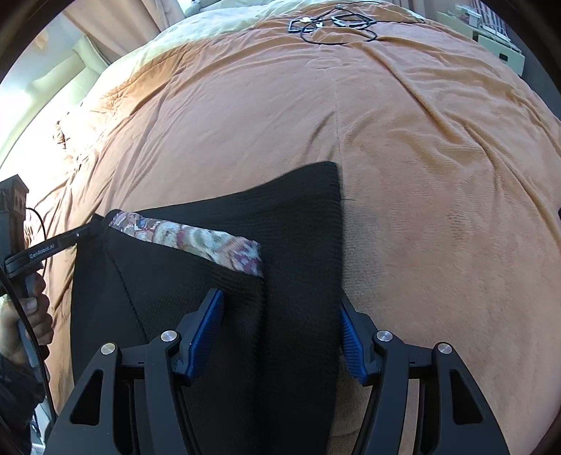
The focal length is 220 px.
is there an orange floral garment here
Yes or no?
No.
Which is more close to camera, the spot at 277,383 or the black garment @ 296,245?
spot at 277,383
